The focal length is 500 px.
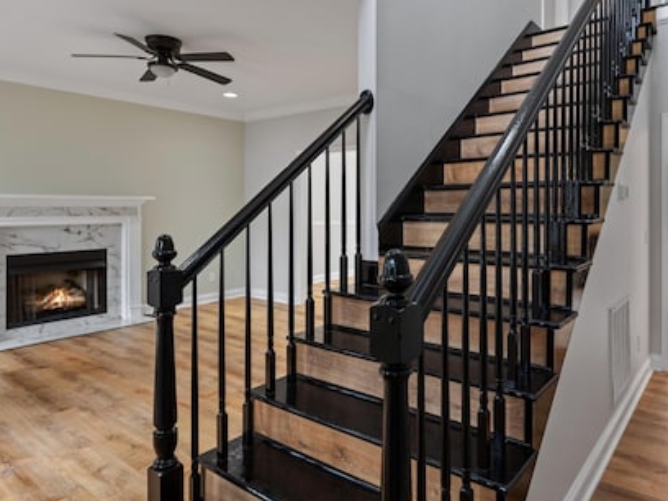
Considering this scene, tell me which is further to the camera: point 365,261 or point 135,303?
point 135,303

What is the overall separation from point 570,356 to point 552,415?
0.28 metres

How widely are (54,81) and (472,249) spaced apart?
16.0ft

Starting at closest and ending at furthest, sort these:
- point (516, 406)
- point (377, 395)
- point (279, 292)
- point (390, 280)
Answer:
point (390, 280) < point (516, 406) < point (377, 395) < point (279, 292)

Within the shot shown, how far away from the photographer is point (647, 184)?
3.37 meters

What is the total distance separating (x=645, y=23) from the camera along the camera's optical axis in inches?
132

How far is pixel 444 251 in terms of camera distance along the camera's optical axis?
1182mm

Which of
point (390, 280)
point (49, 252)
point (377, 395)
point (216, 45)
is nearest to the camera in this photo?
point (390, 280)

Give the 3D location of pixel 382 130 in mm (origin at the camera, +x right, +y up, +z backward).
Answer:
(272, 666, -2668)

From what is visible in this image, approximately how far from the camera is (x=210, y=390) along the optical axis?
3.69 m

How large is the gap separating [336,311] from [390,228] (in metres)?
0.58

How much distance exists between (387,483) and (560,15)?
6.24 metres

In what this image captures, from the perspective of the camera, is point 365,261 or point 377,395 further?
point 365,261

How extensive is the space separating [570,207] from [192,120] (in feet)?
18.2

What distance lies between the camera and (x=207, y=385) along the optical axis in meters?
3.80

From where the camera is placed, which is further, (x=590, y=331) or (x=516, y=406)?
(x=590, y=331)

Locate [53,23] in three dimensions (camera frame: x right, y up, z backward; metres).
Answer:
(-2.03, 1.67, -3.70)

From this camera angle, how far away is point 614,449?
254 cm

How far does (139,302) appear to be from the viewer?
6231 mm

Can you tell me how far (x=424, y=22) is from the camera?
9.62ft

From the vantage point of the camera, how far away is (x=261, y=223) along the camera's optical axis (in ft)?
23.1

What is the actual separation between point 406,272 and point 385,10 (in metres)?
2.12

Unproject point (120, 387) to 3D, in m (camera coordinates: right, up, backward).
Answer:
(-1.56, -0.99, -3.91)
